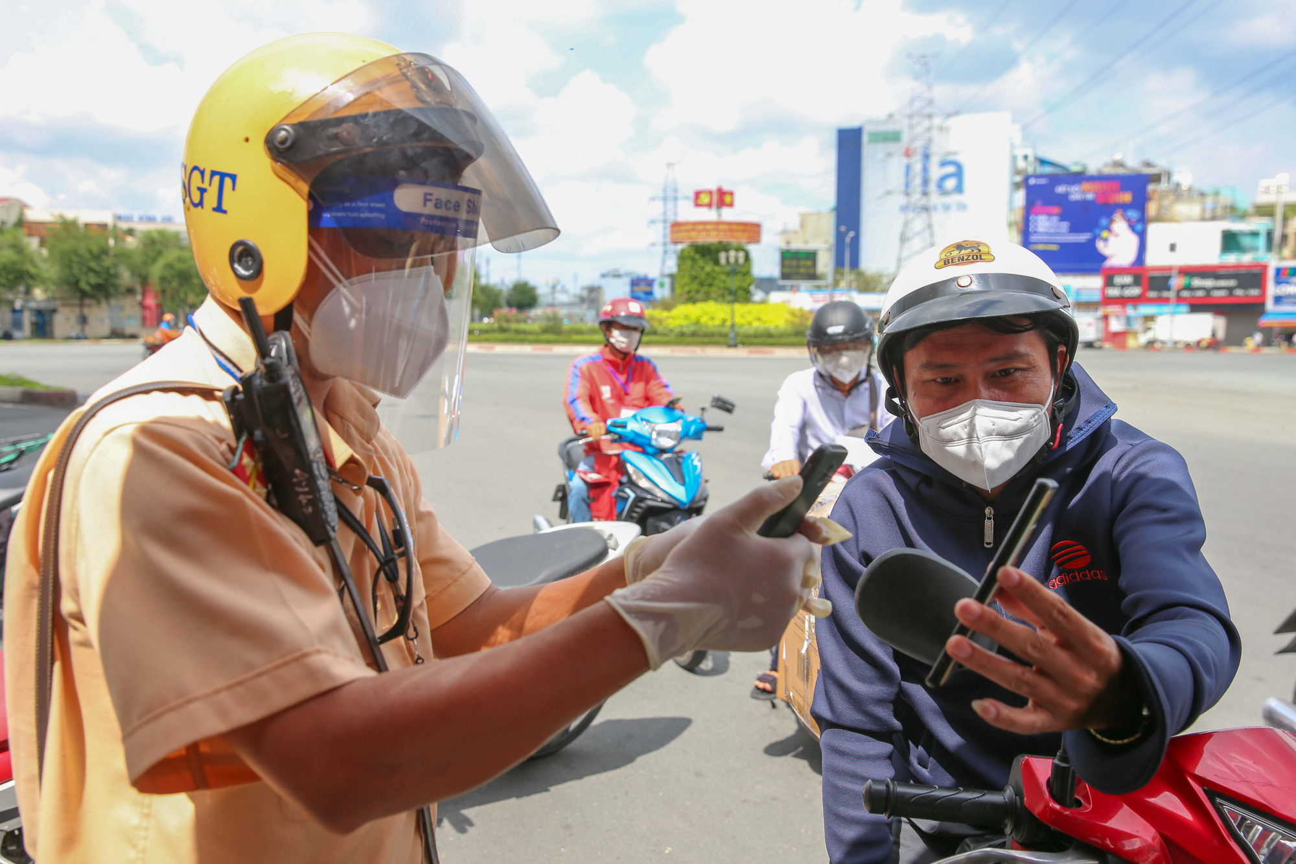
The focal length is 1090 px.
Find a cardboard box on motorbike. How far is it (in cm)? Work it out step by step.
Pixel: (803, 641)
Edges: (798, 719), (834, 478)
Size in pixels = √((834 − 798)² + (719 − 478)²) = 244 px
Real size ≈ 41.9 cm
Distance from the camera = focal length × real size ÷ size in pixels = 1090 × 41.9 ÷ 244 = 187.2 cm
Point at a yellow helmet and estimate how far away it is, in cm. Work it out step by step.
Pixel: (325, 131)
Edges: (183, 175), (509, 144)
Size in pixels = √((509 − 183)² + (175 − 144)²) = 327 px
Real size ≈ 27.2 cm
Distance from the camera = focal length × real size ÷ size in pixels = 1090 × 27.2 ÷ 327 = 90.7 cm
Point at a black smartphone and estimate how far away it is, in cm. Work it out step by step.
Pixel: (999, 560)
Edges: (932, 688), (1048, 480)
Size in pixels = √((1048 − 932)² + (688 − 480)²) = 238 px
Real size ≈ 16.2 cm
Distance from the camera = focal length × real size ÷ size in pixels = 1090 × 16.2 ÷ 238 = 74.2 cm
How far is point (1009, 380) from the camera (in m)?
1.176
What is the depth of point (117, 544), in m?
0.703
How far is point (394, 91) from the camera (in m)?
0.916
